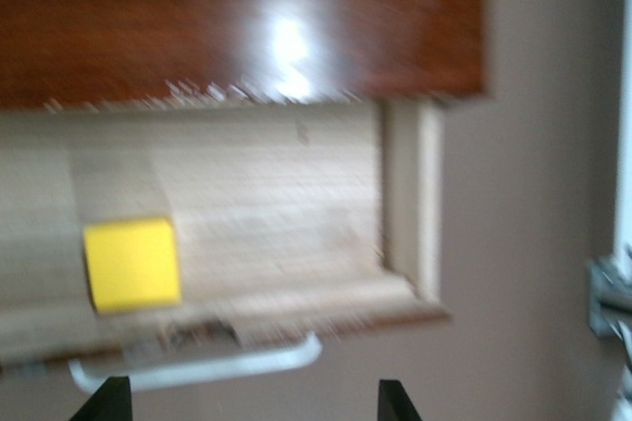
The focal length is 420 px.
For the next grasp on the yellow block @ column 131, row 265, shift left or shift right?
left
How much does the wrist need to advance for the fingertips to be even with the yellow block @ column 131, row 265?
107 millimeters
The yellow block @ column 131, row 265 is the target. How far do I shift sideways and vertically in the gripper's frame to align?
left 86 millimeters, up 29 millimeters
